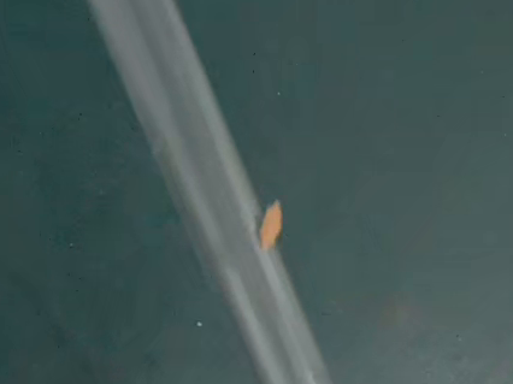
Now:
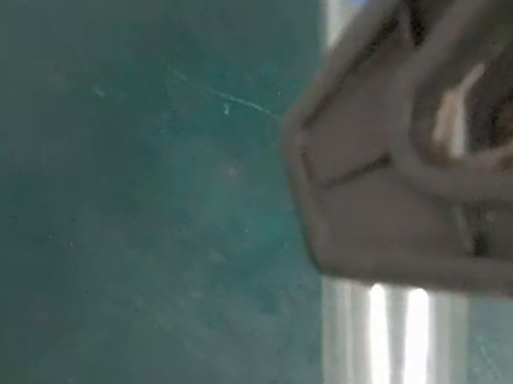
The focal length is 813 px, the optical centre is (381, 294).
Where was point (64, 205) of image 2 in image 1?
out of view
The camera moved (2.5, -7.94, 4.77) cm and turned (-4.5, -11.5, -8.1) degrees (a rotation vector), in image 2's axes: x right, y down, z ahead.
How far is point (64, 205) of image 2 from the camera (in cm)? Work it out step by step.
In image 1: out of view, so can't triangulate
Estimated depth: about 19.6 cm
